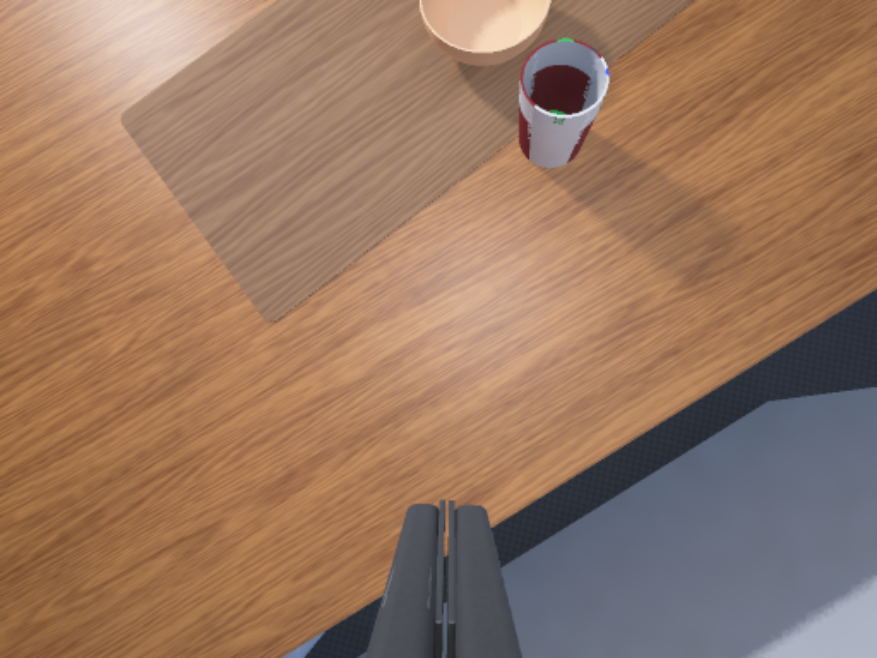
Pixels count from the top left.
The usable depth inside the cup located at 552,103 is 0.070 m.
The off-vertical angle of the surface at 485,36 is 90°.
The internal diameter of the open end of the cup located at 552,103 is 0.050 m.
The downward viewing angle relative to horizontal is 78°.
